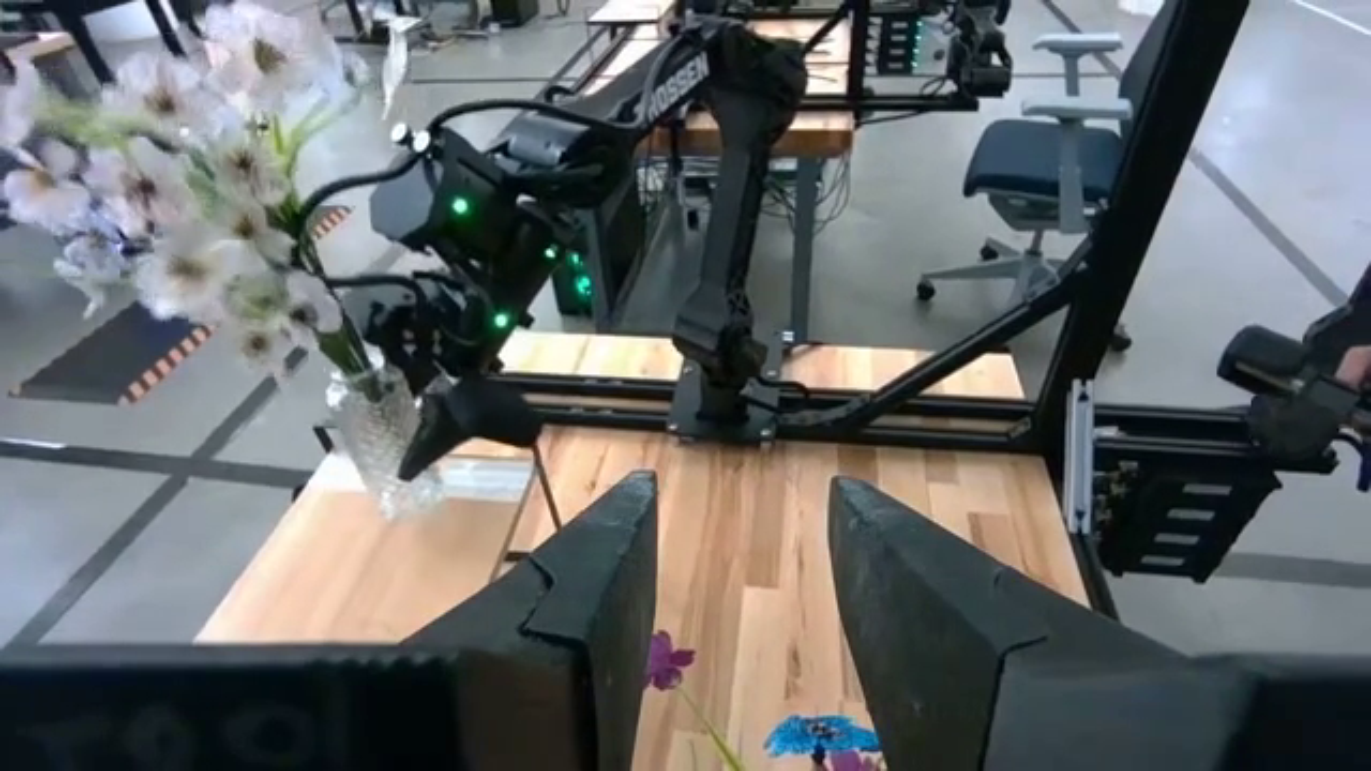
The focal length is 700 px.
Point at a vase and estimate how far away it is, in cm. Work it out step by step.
Location: (373, 407)
Edges: (345, 453), (416, 429)
Size in the image = √((416 - 345)² + (453 - 429)²) = 75 px
Physical size ≈ 5.1 cm
Distance from the camera = focal length × physical size / size in the image = 700 × 5.1 / 75 = 47.6 cm
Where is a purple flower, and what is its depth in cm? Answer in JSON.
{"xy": [669, 660], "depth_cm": 61.3}
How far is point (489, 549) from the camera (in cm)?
53.6
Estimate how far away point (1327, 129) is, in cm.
348.2
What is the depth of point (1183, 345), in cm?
226.8
